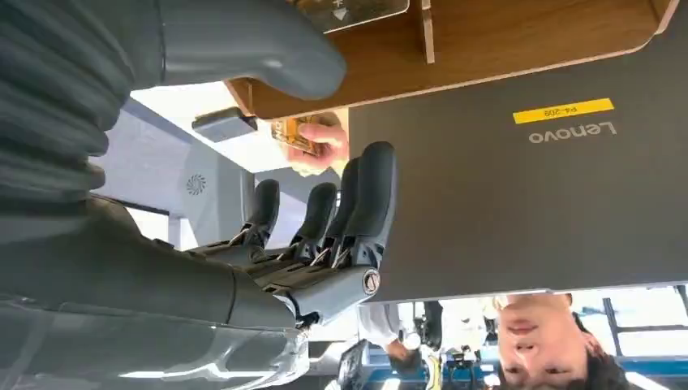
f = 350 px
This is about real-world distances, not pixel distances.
distance from the spot at pixel 437,221 to the spot at pixel 389,28: 14.7 cm.
depth reading for the spot at pixel 646,214: 24.1 cm.
camera depth of the spot at pixel 403,89: 18.0 cm.
the spot at pixel 507,318 camera distance: 65.5 cm.
the spot at pixel 596,261/the spot at pixel 389,28 farther from lens: The spot at pixel 596,261.
the spot at pixel 437,221 z-depth: 27.4 cm.
depth of the spot at pixel 565,261: 23.8 cm.
the spot at pixel 565,261 ↔ the spot at pixel 646,214 distance: 6.6 cm.
